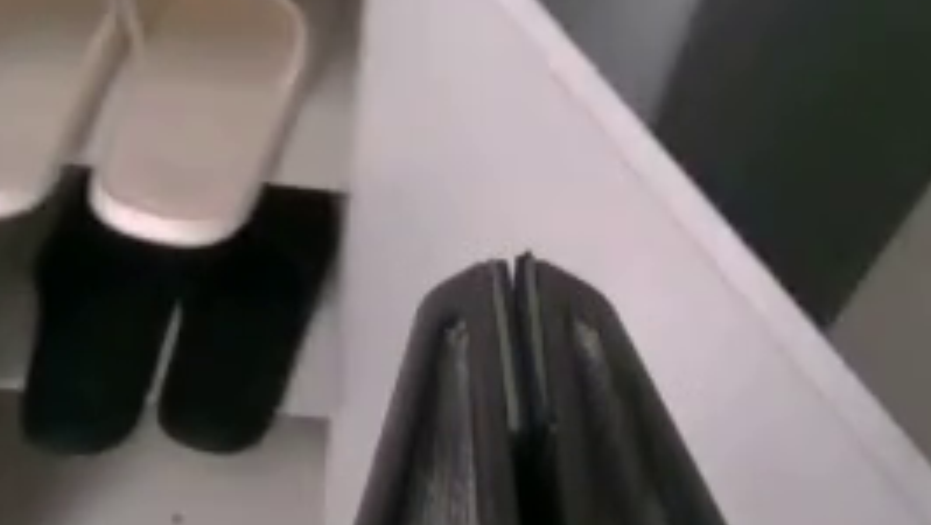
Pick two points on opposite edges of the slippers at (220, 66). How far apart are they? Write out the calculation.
Physical span ≈ 9.2 cm
Opposite edges: (127, 54), (307, 78)
Span in the image = √((307 - 127)² + (78 - 54)²) = 182 px
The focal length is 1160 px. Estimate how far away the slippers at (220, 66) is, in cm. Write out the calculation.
Distance from the camera = focal length · physical span / span in the image = 1160 · 9.2 / 182 = 58.6 cm
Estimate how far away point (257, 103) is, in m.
0.586
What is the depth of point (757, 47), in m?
0.658
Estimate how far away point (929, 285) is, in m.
0.519
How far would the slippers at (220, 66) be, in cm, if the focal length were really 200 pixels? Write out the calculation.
Distance from the camera = focal length · physical span / span in the image = 200 · 9.2 / 182 = 10.1 cm
